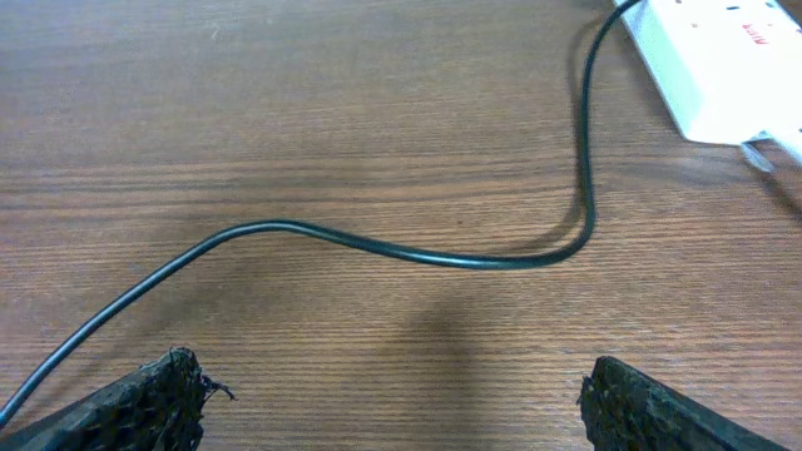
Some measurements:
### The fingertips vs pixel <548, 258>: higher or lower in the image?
The fingertips are lower in the image.

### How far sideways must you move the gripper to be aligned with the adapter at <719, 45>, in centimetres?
About 15.4 centimetres to the right.

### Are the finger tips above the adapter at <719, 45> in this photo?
No.

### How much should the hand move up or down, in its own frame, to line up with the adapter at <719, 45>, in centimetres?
Go 6.9 centimetres up.

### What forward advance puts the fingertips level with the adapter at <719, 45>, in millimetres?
About 141 millimetres, forward only.

